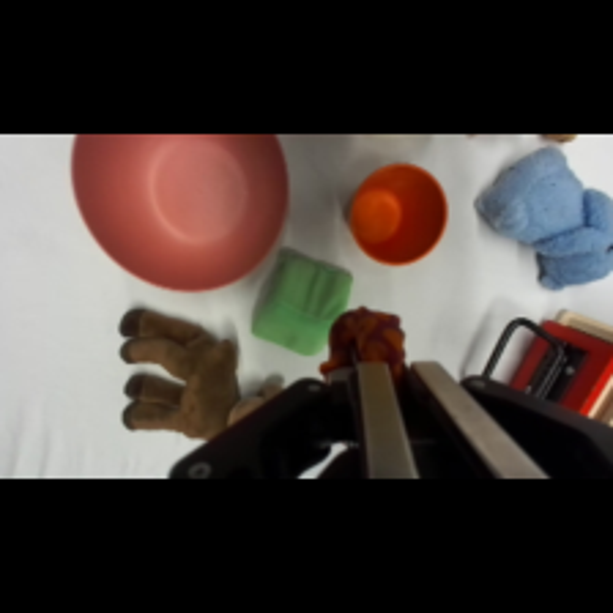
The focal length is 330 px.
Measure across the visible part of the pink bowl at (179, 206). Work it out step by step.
True size ≈ 17.0 cm
Opposite edges: (80, 212), (285, 212)
Size in pixels = 285 - 80 = 205 px
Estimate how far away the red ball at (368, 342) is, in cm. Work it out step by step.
True size ≈ 3.2 cm
Opposite edges: (328, 339), (402, 345)
Size in pixels = √((402 - 328)² + (345 - 339)²) = 74 px
Depth = focal length · true size / size in pixels = 330 · 3.2 / 74 = 14.3 cm
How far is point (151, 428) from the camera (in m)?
0.352
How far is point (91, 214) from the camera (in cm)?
27.8
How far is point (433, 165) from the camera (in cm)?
33.6
